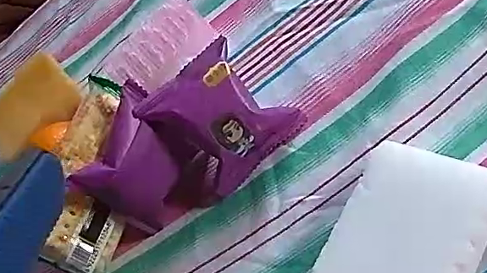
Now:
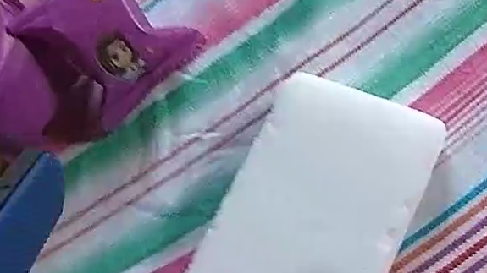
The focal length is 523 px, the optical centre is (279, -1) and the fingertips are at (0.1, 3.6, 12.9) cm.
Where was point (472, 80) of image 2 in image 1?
out of view
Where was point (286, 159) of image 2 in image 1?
[373, 213]
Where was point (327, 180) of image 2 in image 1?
[407, 228]
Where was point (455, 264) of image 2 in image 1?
out of view
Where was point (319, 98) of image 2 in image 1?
[400, 160]
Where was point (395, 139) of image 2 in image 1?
[463, 192]
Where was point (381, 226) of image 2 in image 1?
[449, 261]
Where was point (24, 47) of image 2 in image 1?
[149, 128]
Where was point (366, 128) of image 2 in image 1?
[438, 183]
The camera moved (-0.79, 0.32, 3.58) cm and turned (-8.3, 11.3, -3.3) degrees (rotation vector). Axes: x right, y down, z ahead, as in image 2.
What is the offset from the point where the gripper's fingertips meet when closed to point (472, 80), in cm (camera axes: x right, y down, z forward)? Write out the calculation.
Match in image 1: out of view, so can't triangulate
Estimated depth: about 17.4 cm
Right of the camera: about 6.8 cm
Down from the camera: about 2.9 cm
Offset = (right, down, depth) - fingertips = (6.8, 2.9, 17.4) - (0.1, 3.6, 12.9) = (6.7, -0.7, 4.5) cm
Between the fingers? no
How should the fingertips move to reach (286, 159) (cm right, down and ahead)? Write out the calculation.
Match in image 1: (373, 213)
Lens distortion: too large to triangulate
Estimated depth: about 16.2 cm
Right of the camera = (x - centre x) * depth / focal length = (286 - 279) * 16.2 / 523 = 0.2 cm
Down from the camera = (y - centre y) * depth / focal length = (159 - (-1)) * 16.2 / 523 = 5.0 cm
Offset = (right, down, depth) - fingertips = (0.2, 5.0, 16.2) - (0.1, 3.6, 12.9) = (0.1, 1.4, 3.3) cm
Between the fingers? no
